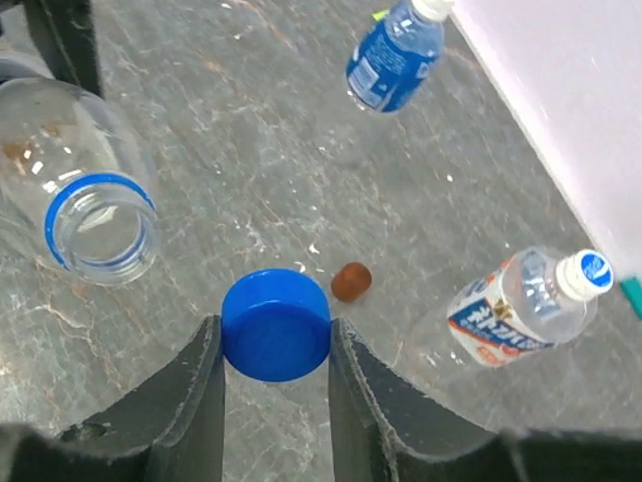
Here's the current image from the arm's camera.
Given the point at (556, 286) and the blue cap at pixel (276, 325), the farther one from the lens is the point at (556, 286).
The estimated distance from the blue cap at pixel (276, 325) to the point at (556, 286) is 11.6in.
Between the point at (379, 258) and the point at (296, 418), the one more in the foreground is the point at (296, 418).
The picture puts the point at (427, 235) at a depth of 23.0in.
The distance separating the point at (379, 258) and the point at (121, 273) is roughly 16.0in.
Of the point at (513, 421) and the point at (121, 273), the one nearer the lens is the point at (121, 273).
The distance separating the point at (513, 421) and the point at (427, 235) is roughly 7.9in.
